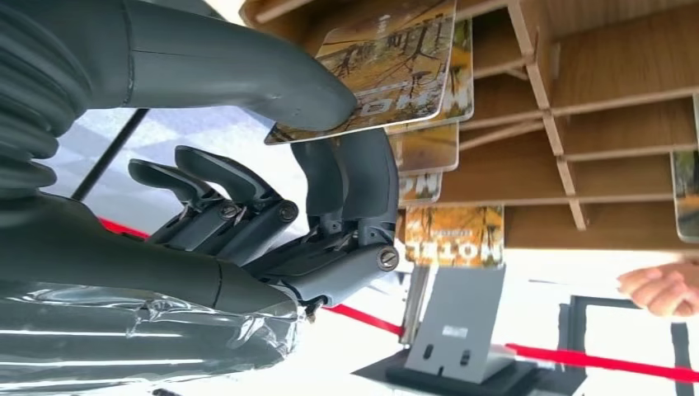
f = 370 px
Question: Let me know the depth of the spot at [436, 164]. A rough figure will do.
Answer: Roughly 13cm

